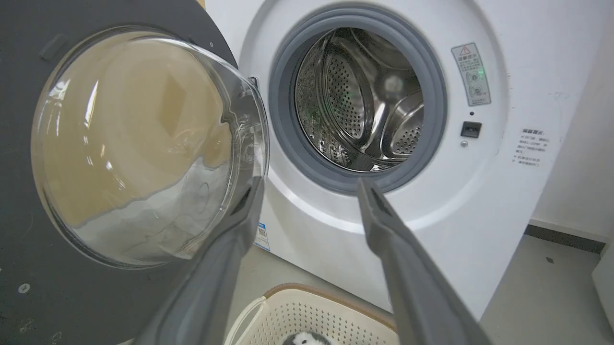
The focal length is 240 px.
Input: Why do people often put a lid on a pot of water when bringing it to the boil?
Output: A lid traps heat and steam, so the water boils sooner.
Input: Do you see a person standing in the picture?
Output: No, there is no person in view.
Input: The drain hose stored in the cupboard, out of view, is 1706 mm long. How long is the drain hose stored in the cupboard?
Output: 1706 mm
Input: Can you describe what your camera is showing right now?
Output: A white front-loading washing machine stands with its round door open and its metal drum visible, with a cream basket on the floor in front of it and two gripper fingers in the foreground.
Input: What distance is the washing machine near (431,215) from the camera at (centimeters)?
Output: About 40.1 cm
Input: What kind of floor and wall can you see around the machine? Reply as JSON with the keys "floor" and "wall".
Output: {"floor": "smooth grey floor", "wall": "plain white wall"}
